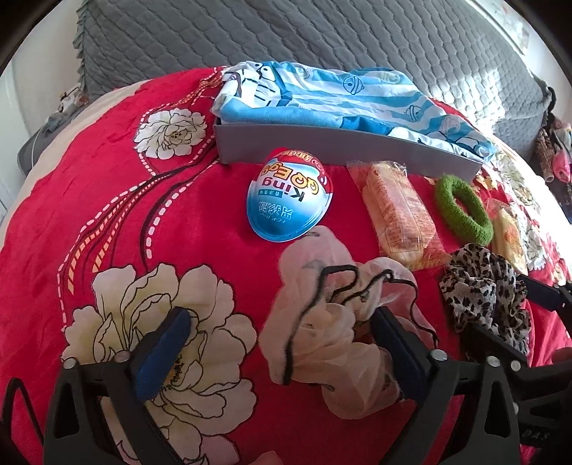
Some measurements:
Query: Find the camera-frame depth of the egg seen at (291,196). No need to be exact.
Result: 12 cm
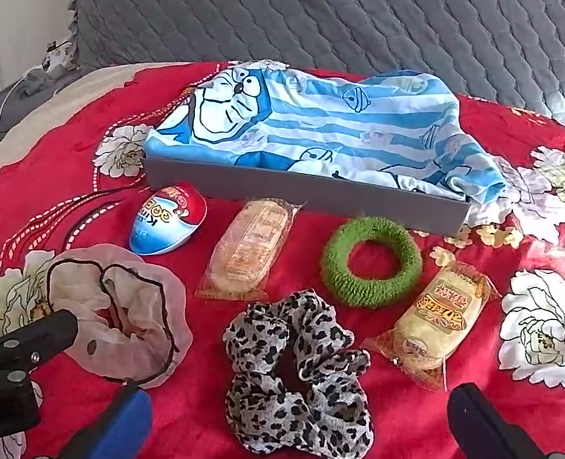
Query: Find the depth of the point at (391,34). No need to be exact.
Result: 58 cm
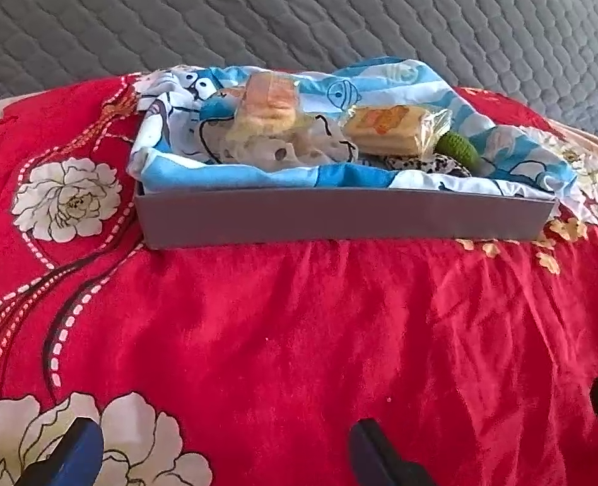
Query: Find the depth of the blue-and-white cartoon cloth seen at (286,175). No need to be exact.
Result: 21 cm
